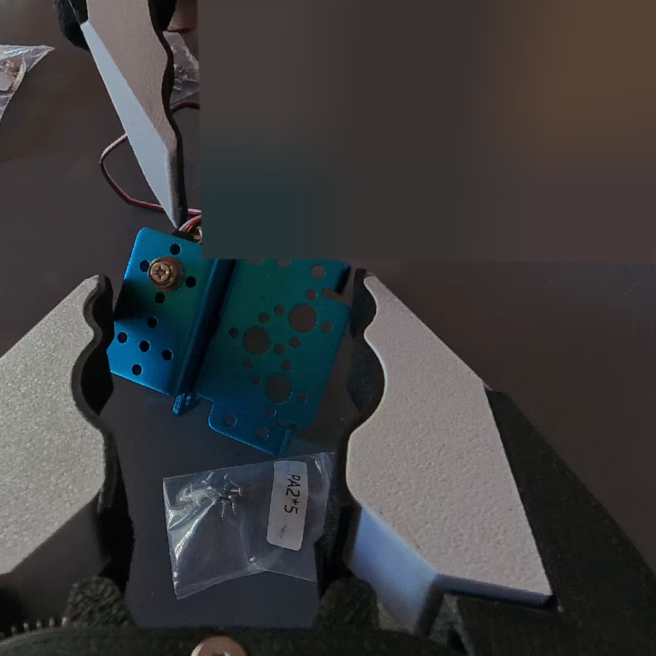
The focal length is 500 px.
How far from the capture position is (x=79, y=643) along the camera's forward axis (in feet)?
0.16

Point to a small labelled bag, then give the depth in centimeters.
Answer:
(246,517), 14.8 centimeters

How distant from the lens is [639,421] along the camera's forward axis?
0.19m

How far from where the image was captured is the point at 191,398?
0.486 feet

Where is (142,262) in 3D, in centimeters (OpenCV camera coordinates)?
(-5.3, -1.8, 13.1)

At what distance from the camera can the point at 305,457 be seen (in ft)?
0.51

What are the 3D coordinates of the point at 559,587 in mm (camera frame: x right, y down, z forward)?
(27, 32, 68)

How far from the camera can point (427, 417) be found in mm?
90

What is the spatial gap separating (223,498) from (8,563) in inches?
3.79

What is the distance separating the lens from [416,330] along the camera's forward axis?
0.368 ft

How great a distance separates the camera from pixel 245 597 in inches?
5.60

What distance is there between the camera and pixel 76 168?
208 mm

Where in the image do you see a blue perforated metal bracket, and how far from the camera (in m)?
(239, 338), 0.139 m
